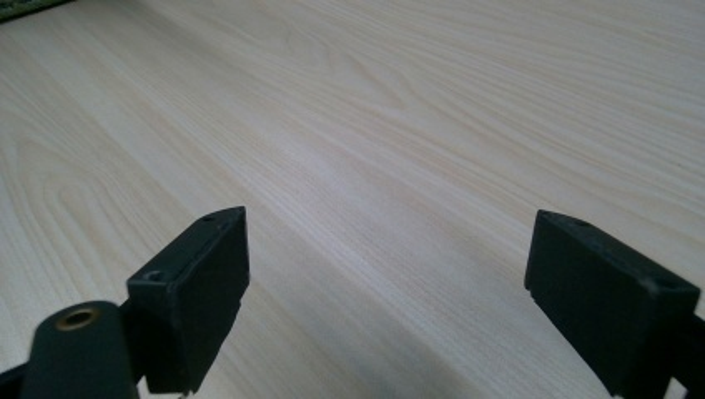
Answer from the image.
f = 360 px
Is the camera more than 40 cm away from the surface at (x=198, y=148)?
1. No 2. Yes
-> 1
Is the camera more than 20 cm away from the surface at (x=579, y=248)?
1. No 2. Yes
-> 1
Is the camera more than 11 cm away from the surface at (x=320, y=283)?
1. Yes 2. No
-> 1
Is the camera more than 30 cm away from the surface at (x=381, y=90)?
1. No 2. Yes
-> 1
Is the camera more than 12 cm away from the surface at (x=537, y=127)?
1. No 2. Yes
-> 2
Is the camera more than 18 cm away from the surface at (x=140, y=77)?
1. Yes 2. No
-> 1
